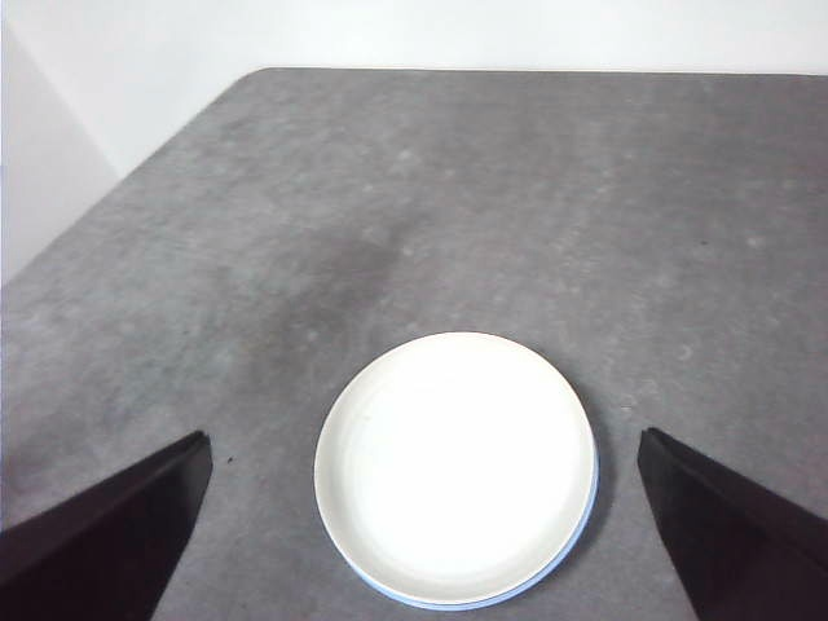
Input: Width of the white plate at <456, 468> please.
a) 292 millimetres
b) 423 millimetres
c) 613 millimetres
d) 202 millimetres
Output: d) 202 millimetres
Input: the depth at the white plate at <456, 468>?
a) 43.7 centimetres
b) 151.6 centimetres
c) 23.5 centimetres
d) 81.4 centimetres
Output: a) 43.7 centimetres
